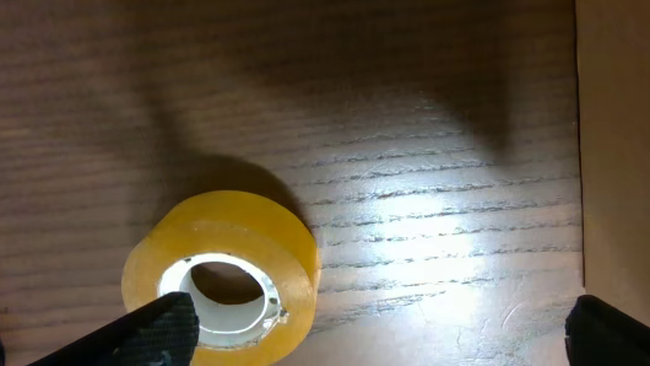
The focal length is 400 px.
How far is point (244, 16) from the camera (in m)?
0.101
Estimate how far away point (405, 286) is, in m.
0.136
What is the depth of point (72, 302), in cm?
13.4
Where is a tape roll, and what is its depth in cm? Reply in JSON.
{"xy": [229, 227], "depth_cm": 10.3}
